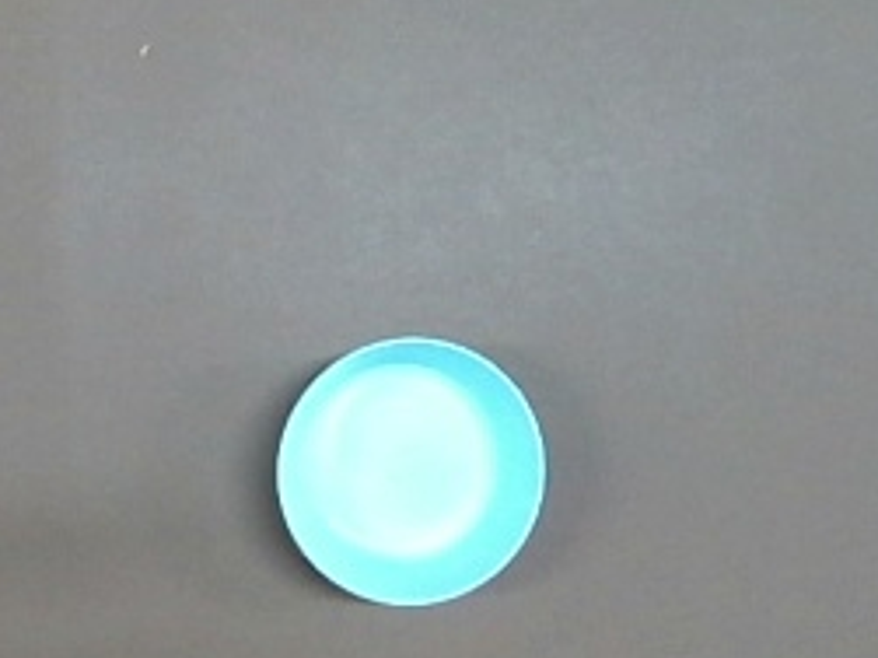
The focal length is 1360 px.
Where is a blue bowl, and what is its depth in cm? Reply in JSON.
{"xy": [411, 477], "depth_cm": 64.5}
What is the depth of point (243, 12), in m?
0.622
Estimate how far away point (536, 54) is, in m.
0.628
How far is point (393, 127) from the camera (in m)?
0.631
